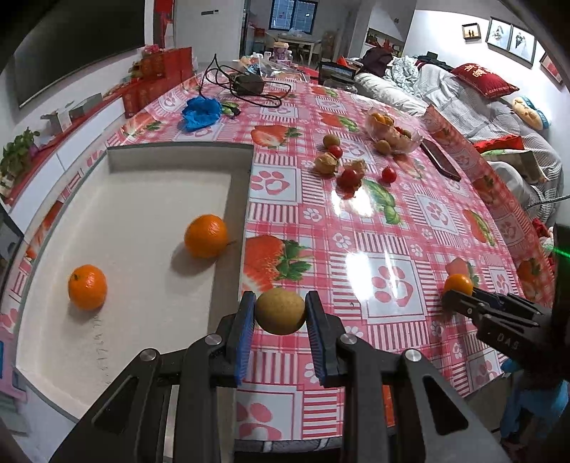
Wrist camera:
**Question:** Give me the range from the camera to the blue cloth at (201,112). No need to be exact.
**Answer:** 334mm

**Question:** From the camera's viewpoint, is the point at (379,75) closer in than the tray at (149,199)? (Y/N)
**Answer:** N

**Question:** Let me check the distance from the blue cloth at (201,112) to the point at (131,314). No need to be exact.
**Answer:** 357mm

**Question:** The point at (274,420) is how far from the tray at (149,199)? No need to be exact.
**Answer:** 237mm

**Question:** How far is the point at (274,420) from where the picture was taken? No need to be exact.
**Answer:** 113mm

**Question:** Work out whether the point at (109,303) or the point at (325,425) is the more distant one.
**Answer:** the point at (109,303)

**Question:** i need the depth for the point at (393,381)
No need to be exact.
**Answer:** 61mm

